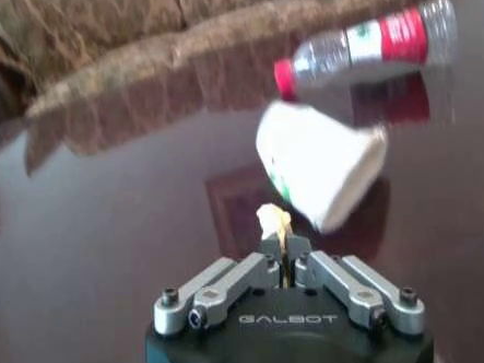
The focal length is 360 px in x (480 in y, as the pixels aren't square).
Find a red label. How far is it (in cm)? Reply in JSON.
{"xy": [403, 35], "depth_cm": 43.5}
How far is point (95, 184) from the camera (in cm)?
41.5
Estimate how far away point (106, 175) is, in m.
0.43
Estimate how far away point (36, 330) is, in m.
0.25
